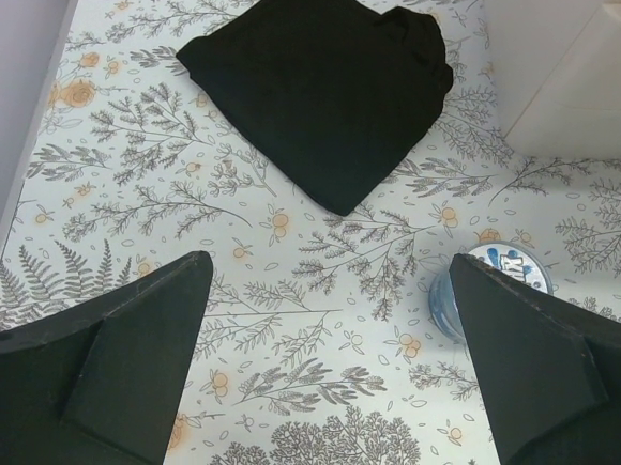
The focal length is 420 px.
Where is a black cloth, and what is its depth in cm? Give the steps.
Location: (334, 86)
Edge pixels: (253, 143), (382, 15)
Span in the image = √((382 − 253)² + (143 − 15)²) = 182 px
Actual span ≈ 16.5 cm
Depth = focal length × actual span ÷ span in the image = 420 × 16.5 ÷ 182 = 38.1 cm
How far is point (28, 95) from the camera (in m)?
0.418
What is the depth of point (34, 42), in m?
0.430
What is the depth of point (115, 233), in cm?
35.0
